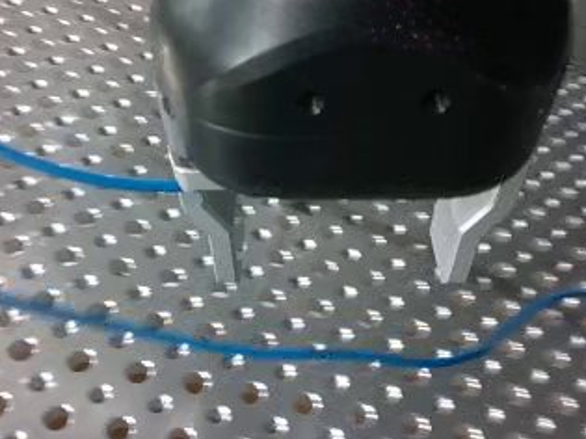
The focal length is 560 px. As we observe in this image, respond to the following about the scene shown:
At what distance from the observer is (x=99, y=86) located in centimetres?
28.2

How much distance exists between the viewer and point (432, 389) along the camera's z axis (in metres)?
0.212

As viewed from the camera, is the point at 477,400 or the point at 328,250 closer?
the point at 477,400

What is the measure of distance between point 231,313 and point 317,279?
3.9 centimetres

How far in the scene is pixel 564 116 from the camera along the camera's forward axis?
1.112 feet

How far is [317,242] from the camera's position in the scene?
246 mm

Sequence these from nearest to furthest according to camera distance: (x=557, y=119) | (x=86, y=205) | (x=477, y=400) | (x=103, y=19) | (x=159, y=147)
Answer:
(x=477, y=400) → (x=86, y=205) → (x=159, y=147) → (x=103, y=19) → (x=557, y=119)

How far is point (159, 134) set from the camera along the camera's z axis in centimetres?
26.8

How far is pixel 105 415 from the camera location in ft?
0.607

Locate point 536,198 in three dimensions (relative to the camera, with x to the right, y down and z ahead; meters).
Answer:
(0.124, -0.011, 0.290)

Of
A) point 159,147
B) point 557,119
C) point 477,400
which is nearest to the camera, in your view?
point 477,400

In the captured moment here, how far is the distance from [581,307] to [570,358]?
2.9cm

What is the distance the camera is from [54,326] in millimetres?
201

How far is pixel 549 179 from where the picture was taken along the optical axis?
0.986 ft

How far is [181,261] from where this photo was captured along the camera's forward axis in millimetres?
227

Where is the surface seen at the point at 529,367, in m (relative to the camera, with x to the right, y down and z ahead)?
(0.095, 0.059, 0.226)

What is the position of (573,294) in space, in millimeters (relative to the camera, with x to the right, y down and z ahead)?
(127, 34, 255)

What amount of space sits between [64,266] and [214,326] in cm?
6.2

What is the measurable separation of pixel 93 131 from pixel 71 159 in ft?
0.064

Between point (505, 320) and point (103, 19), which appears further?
point (103, 19)

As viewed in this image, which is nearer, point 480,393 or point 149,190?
point 480,393

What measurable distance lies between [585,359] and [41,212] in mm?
231

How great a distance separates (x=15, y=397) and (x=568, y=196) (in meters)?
0.271
